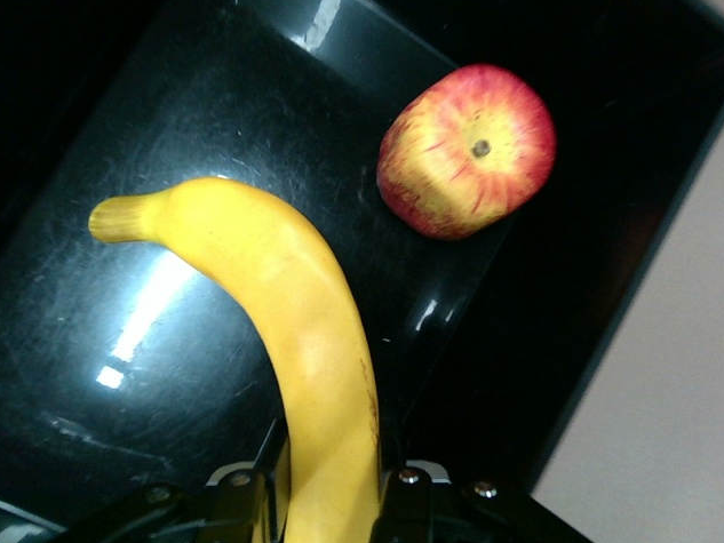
(1) From this vantage point, how far off is the banana @ (x=304, y=328), in meters?
Solution: around 0.139 m
(2) What's the depth of the box floor @ (x=167, y=167) in this frame, in meters?
Solution: around 0.215 m
(3) What's nearer the camera in this picture, the spot at pixel (x=268, y=15) or the spot at pixel (x=692, y=366)?
Solution: the spot at pixel (x=268, y=15)
